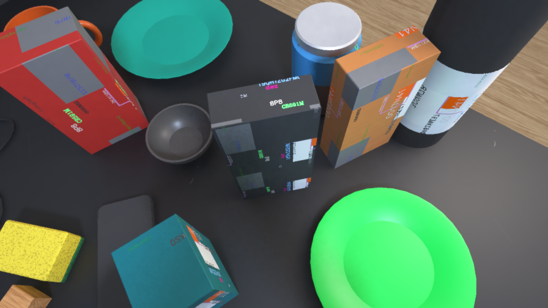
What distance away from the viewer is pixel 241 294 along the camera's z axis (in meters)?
0.362

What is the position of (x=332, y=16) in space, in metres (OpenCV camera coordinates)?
(0.069, -0.163, 0.365)

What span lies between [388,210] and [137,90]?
1.376 feet

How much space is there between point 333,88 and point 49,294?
41.1cm

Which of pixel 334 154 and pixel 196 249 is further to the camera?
pixel 334 154

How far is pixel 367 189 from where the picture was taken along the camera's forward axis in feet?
1.291

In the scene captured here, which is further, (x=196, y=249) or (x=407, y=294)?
(x=407, y=294)

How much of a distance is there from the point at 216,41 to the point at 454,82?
0.372 m

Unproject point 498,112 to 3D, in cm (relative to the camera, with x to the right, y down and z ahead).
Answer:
(101.2, -18.9, 139.7)

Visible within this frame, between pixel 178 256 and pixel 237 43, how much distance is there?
0.394 m

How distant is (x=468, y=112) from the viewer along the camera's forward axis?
0.453m

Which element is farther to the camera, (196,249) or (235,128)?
(196,249)

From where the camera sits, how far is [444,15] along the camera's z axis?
0.898 feet

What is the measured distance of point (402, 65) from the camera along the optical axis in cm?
27.6

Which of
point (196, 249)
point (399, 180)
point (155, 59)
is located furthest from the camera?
point (155, 59)

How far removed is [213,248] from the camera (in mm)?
383

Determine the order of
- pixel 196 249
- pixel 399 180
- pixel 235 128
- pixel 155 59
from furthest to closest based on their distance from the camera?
pixel 155 59
pixel 399 180
pixel 196 249
pixel 235 128

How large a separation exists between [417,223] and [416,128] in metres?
0.119

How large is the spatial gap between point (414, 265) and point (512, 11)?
0.271 m

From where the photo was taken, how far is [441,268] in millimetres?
356

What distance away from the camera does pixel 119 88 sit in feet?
1.276

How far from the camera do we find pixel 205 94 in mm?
492

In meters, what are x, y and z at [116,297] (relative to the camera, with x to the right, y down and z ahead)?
(-0.183, 0.167, 0.360)
